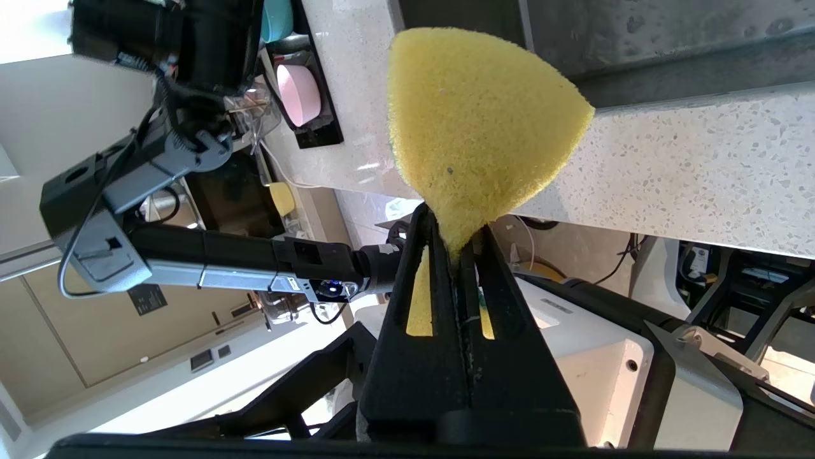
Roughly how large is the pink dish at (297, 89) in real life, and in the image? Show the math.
Real span ≈ 11.0 cm
Edges: (289, 65), (309, 120)
Span in the image = √((309 − 289)² + (120 − 65)²) = 59 px
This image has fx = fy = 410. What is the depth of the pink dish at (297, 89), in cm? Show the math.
Distance = focal length × real span / span in the image = 410 × 11.0 / 59 = 76.4 cm
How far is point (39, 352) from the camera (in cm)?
340.1
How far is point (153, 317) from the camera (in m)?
3.751
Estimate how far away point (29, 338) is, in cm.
333.9
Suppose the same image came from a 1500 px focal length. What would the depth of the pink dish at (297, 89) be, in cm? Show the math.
Distance = focal length × real span / span in the image = 1500 × 11.0 / 59 = 279.7 cm
